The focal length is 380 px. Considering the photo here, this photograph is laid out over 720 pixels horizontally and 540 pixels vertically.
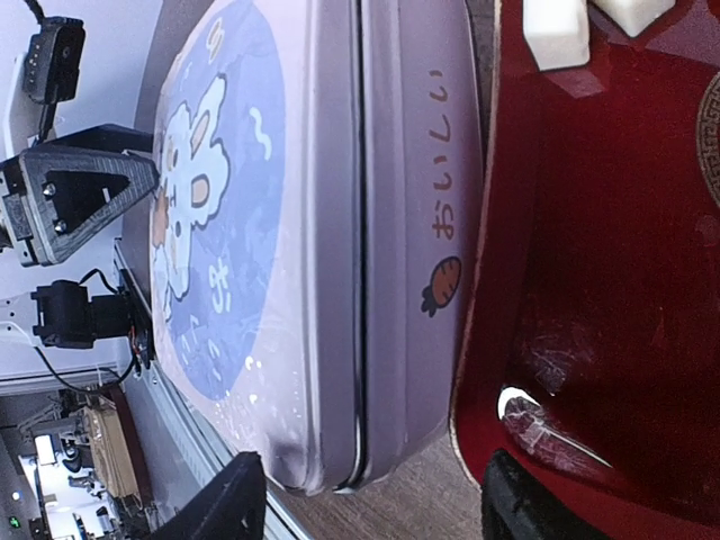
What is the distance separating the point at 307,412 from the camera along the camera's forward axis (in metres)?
0.08

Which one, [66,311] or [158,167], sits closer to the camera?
[158,167]

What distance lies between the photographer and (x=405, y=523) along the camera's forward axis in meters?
0.15

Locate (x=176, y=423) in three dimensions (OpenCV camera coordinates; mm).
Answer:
(-220, 181, 381)

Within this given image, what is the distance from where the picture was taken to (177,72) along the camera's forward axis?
0.16 m

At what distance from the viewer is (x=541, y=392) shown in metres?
0.11

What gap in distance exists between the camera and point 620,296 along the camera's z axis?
0.300 ft

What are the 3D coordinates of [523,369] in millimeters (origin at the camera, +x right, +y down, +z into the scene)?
(51, 33, 114)

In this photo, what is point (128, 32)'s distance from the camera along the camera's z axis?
459 mm

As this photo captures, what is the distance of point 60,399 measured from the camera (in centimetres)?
97.6

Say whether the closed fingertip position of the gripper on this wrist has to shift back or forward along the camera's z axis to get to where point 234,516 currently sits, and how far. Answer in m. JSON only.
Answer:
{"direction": "back", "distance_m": 0.022}

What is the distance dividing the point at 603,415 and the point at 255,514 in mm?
104

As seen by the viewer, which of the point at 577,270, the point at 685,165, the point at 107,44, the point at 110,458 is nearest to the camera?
the point at 685,165

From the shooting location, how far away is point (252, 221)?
0.10 meters

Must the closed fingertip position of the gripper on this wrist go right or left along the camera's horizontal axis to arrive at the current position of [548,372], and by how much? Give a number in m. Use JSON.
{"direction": "right", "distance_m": 0.056}

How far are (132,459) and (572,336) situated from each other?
31.44 inches

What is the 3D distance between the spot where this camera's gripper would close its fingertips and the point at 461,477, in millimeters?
61

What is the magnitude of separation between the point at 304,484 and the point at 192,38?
193 mm

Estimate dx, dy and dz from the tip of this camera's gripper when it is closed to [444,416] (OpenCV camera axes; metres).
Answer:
(0.022, -0.011, 0.013)

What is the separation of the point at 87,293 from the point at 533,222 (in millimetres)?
545

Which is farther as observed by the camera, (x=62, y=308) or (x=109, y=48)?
(x=109, y=48)

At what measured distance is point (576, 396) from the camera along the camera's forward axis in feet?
0.33

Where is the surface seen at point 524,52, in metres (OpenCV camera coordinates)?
(0.049, -0.067, 0.098)

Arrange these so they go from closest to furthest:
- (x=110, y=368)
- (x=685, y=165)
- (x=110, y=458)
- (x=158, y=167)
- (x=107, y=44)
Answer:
(x=685, y=165), (x=158, y=167), (x=107, y=44), (x=110, y=458), (x=110, y=368)

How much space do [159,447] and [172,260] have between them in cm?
48.2

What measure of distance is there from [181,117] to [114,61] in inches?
20.97

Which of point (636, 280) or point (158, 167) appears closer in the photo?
point (636, 280)
